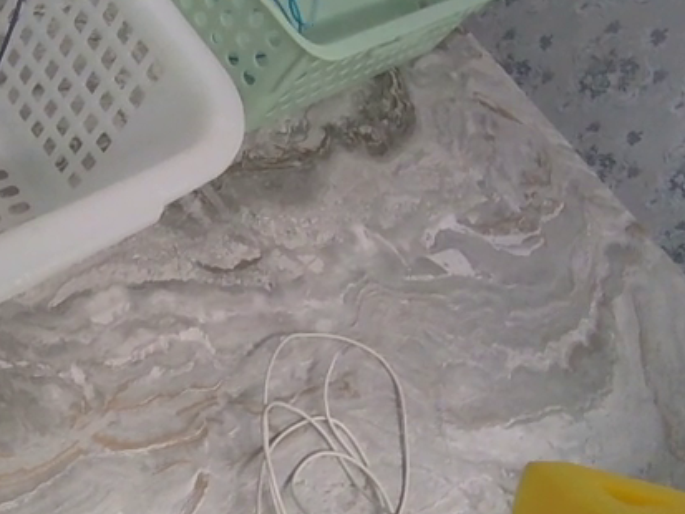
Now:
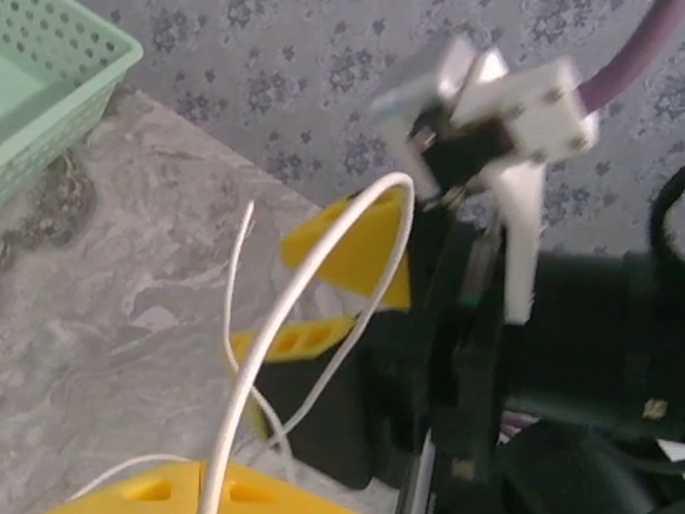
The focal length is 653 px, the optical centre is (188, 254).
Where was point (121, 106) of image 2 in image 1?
[451, 44]
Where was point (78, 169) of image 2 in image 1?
[403, 90]
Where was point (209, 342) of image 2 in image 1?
[500, 306]
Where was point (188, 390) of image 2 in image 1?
[472, 344]
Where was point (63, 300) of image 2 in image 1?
[370, 209]
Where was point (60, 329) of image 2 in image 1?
[363, 235]
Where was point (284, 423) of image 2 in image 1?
moved
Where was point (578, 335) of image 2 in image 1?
moved
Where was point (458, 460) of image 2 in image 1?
moved
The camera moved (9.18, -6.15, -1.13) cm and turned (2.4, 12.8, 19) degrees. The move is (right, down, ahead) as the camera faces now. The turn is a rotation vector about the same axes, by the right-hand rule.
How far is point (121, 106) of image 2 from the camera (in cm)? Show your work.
Same point in image 1: (451, 44)
Lens distortion: small
Without the rotation = (451, 44) rotated by (-2.4, -12.8, -19) degrees = (222, 37)
Parallax in x = 222 - 121 = 101 px
Pixels from centre = 222 - 188 = 34 px
Depth = (focal length × move right - pixels from centre × move ahead) / parallax = (653 × 9.18 - 34 × (-1.13)) / 101 = (5994.54 - (-38.42)) / 101 = 6032.96 / 101 = 59.7 cm
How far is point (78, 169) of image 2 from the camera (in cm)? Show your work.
Same point in image 1: (403, 90)
Lens distortion: small
Without the rotation = (403, 90) rotated by (-2.4, -12.8, -19) degrees = (195, 89)
Parallax in x = 195 - 78 = 117 px
Pixels from centre = 195 - 188 = 7 px
Depth = (focal length × move right - pixels from centre × move ahead) / parallax = (653 × 9.18 - 7 × (-1.13)) / 117 = (5994.54 - (-7.91)) / 117 = 6002.45 / 117 = 51.3 cm
